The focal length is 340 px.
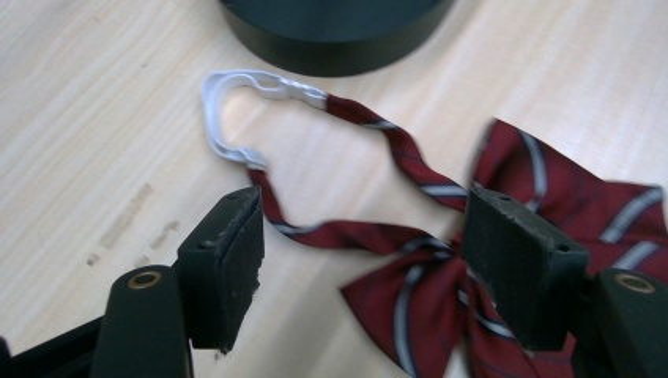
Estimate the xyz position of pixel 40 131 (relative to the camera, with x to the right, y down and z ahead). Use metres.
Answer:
(-0.171, -0.033, 0.198)

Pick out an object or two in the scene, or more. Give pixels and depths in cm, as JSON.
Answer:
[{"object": "strap", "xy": [347, 232], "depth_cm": 16.4}]

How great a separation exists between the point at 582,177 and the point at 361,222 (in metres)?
0.11

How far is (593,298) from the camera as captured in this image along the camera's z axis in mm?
63

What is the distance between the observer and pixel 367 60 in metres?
0.18

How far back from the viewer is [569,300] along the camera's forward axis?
0.223 ft

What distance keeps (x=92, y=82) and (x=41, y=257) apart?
105 millimetres

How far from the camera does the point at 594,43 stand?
19.1cm

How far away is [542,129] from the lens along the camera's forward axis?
17.9 centimetres

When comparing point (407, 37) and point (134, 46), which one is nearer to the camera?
point (407, 37)

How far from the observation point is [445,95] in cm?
18.8

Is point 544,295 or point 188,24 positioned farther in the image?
point 188,24

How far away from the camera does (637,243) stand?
15.7cm

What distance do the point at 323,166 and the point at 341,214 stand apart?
0.092 ft

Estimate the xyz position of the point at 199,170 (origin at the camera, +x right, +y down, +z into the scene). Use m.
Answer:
(-0.072, -0.010, 0.185)

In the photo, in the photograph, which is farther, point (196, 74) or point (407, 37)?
point (196, 74)

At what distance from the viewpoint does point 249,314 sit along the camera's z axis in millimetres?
163

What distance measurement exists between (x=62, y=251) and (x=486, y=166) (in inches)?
8.81
